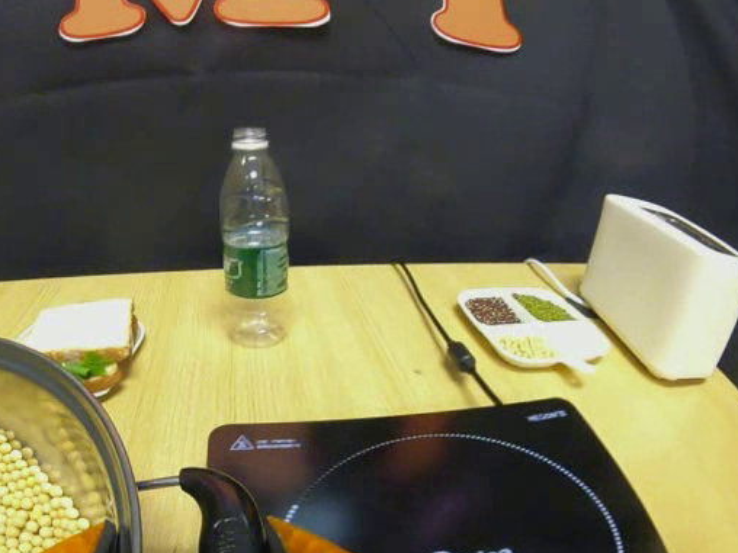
<question>How far is the worktop located at (352, 350) from where the picture was taken? Reply in plain English.</question>
<answer>It's about 44.6 centimetres away.</answer>
<question>Which one is less deep in the scene, the spot at pixel (39, 129) or the induction cooktop located at (497, 517)? Reply in plain English.</question>
<answer>The induction cooktop located at (497, 517) sits closer.</answer>
<question>Where along the depth axis is the spot at pixel (122, 86), counting from the camera? Reply in plain English.</question>
<answer>Roughly 49.4 centimetres from the viewpoint.</answer>
<question>Please tell me the depth of the spot at pixel (161, 156) as seen from the camera. Reply in plain English.</question>
<answer>Estimated at 55.1 centimetres.</answer>
<question>Range to the spot at pixel (507, 362)? Reply in plain English.</question>
<answer>About 44.6 centimetres from the camera.</answer>
